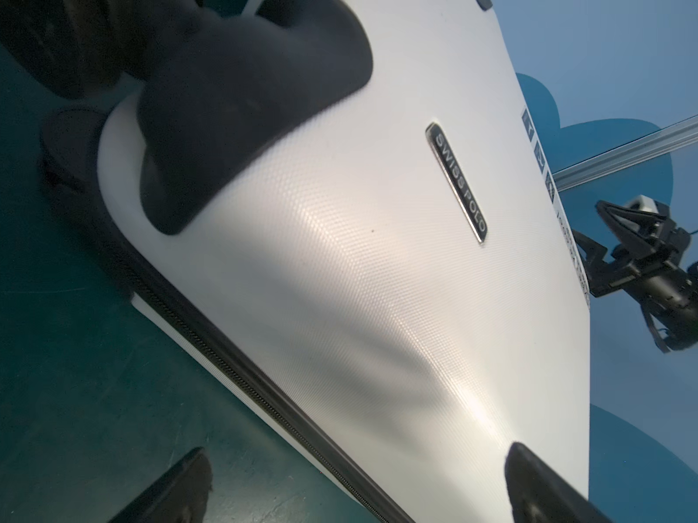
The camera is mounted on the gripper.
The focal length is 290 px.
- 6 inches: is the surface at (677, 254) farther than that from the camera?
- yes
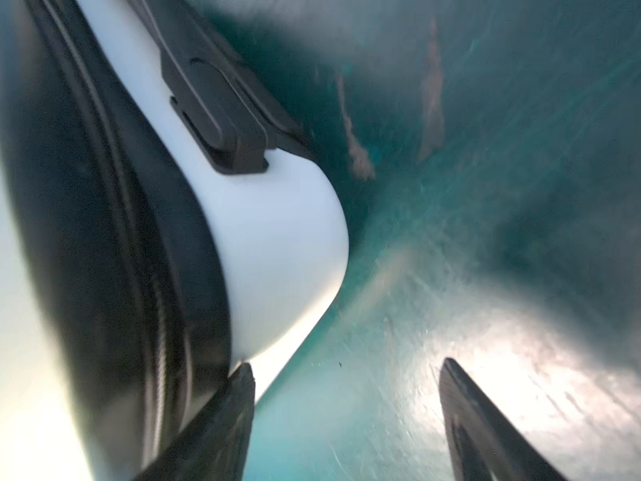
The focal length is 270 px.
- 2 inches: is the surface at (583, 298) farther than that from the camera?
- yes
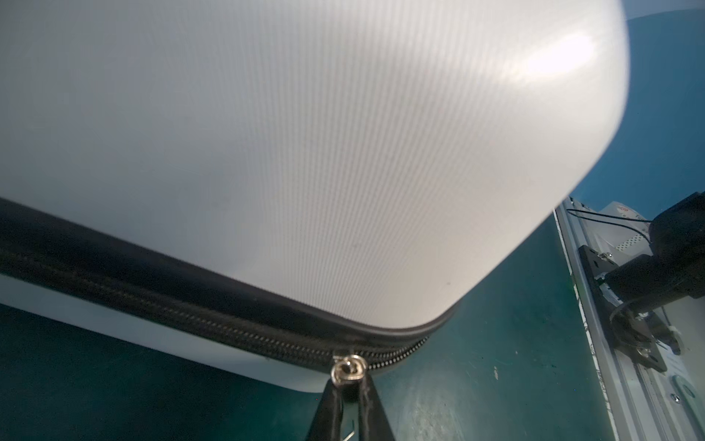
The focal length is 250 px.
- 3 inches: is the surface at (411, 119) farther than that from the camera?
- no
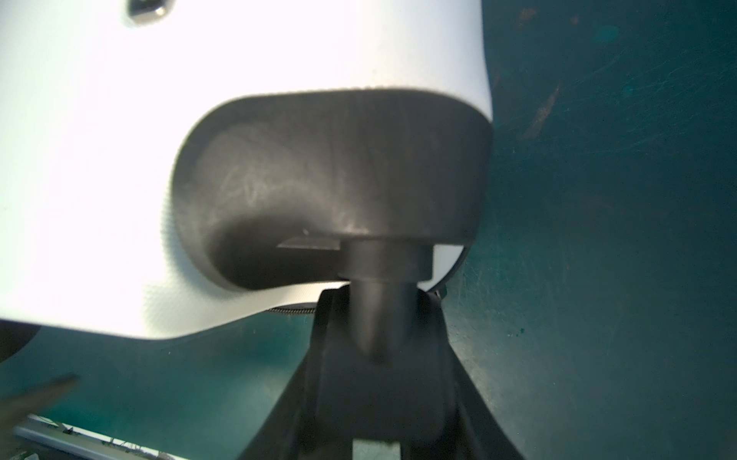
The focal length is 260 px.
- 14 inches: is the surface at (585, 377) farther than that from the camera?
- no
